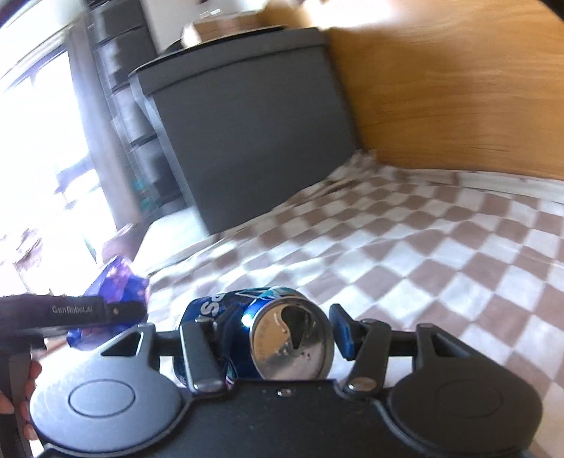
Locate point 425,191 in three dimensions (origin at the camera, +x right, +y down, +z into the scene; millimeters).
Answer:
(206, -79, 348)

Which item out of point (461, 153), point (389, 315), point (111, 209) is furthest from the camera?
point (111, 209)

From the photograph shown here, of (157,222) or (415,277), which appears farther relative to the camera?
(157,222)

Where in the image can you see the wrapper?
[113, 285]

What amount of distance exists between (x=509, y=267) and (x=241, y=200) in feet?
1.312

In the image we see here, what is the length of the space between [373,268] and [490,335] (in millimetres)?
135

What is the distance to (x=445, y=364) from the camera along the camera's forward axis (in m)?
0.057

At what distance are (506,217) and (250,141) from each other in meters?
0.398

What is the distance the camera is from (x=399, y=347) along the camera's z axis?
83mm

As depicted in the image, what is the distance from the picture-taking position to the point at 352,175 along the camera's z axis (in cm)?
48.1

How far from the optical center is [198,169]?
1.327 feet

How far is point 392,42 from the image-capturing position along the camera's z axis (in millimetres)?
295

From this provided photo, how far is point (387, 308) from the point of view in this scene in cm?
19.6

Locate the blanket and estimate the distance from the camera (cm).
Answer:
(441, 247), 23.2 cm

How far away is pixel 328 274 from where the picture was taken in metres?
0.269

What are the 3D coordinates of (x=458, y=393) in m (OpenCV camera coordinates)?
(0.041, 0.036, 0.045)

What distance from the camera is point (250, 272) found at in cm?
33.0

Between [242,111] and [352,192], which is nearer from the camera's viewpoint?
[242,111]

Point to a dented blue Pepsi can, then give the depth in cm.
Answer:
[271, 335], 11.3 cm

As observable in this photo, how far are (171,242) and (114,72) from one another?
0.931 meters
